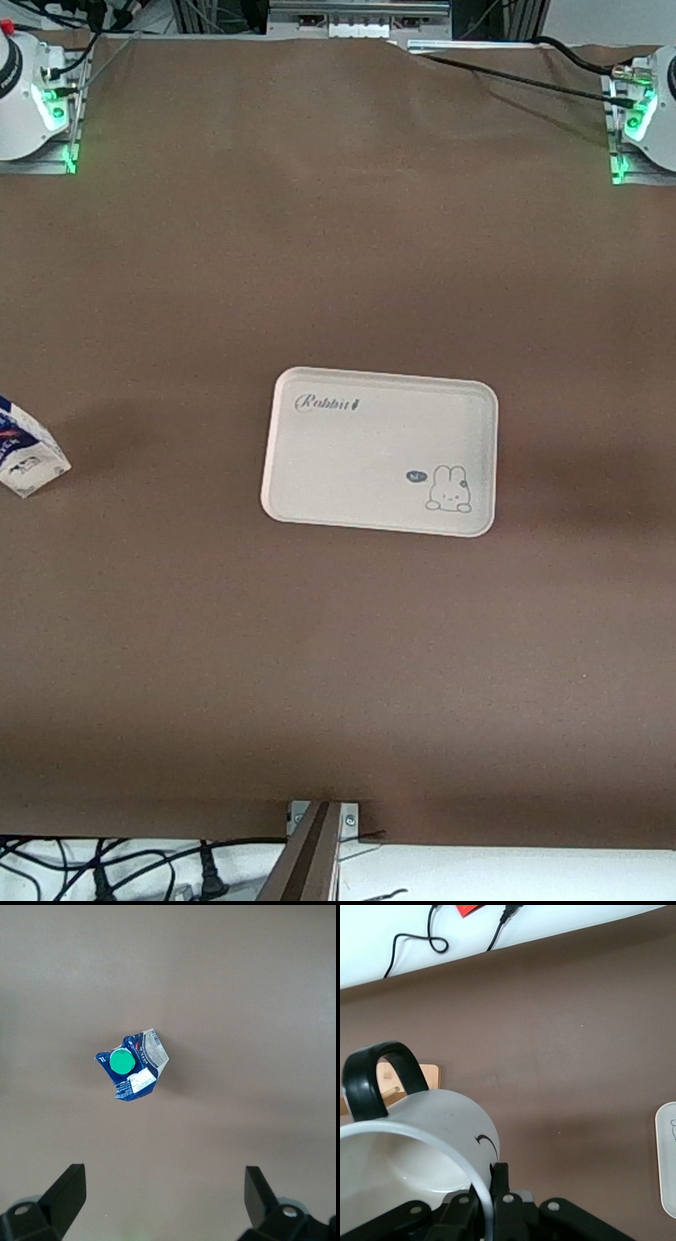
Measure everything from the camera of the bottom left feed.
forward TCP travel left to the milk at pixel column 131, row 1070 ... 0.191 m.
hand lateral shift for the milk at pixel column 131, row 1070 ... Left 0.058 m.
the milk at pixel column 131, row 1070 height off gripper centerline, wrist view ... Up 0.043 m.
